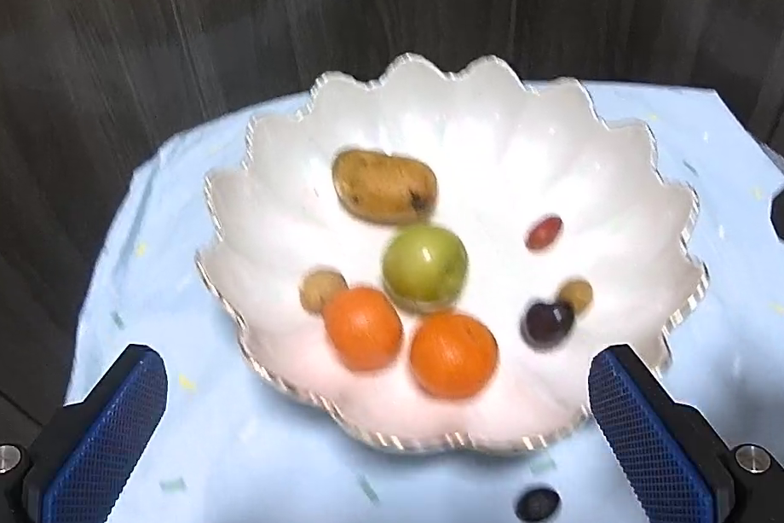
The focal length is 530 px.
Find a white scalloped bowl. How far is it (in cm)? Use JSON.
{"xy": [513, 153], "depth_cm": 37.0}
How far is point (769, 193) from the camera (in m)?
0.344
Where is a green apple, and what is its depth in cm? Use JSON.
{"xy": [423, 261], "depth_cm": 27.2}
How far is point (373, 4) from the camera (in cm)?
54.1
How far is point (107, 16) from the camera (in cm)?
38.3
